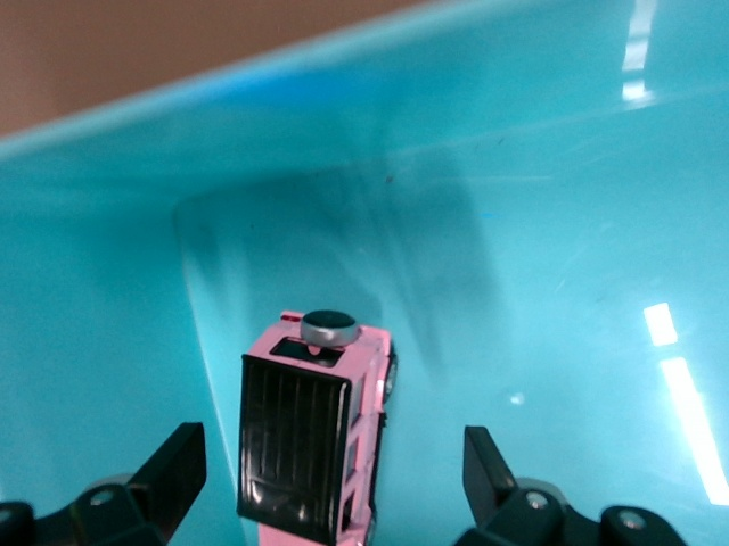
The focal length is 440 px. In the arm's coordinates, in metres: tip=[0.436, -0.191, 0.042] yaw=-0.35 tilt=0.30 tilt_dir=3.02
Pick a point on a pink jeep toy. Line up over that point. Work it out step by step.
Pink jeep toy: at (313, 437)
Where the gripper would land: (340, 432)
Error right in the picture ≈ -0.011 m
Error up in the picture ≈ -0.004 m
Picture right, in the arm's axes = (cos(yaw), sin(yaw)) = (cos(-0.35), sin(-0.35)) = (0.939, -0.343)
Picture up, in the arm's axes = (-sin(yaw), cos(yaw)) = (0.343, 0.939)
Move = error right * picture right + error up * picture up = -0.011 * (0.939, -0.343) + (-0.004) * (0.343, 0.939) = (-0.012, 0.000) m
Goal = tip + move = (0.436, -0.191) + (-0.012, 0.000) = (0.424, -0.191) m
Distance to move = sqrt((-0.012)^2 + 0.000^2) = 0.012 m
Lined up to begin with (within 0.02 m)? 0.012 < 0.02, so yes
